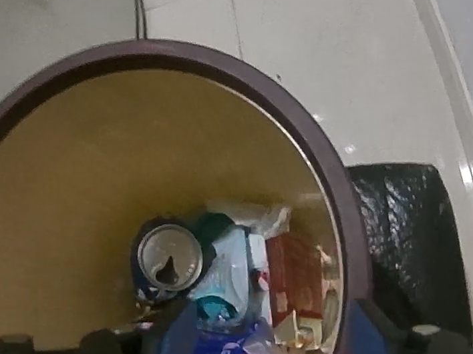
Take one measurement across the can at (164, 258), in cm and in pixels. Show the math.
Real span ≈ 6.0 cm
Opposite edges: (132, 266), (201, 250)
Span in the image = √((201 - 132)² + (266 - 250)²) = 71 px
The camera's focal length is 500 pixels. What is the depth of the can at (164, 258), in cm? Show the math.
Distance = focal length · real span / span in the image = 500 · 6.0 / 71 = 42.3 cm
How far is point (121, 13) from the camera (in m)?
0.775
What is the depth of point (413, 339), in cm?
9.4
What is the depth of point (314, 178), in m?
0.231
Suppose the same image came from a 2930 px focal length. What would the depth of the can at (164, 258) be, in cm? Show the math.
Distance = focal length · real span / span in the image = 2930 · 6.0 / 71 = 247.6 cm
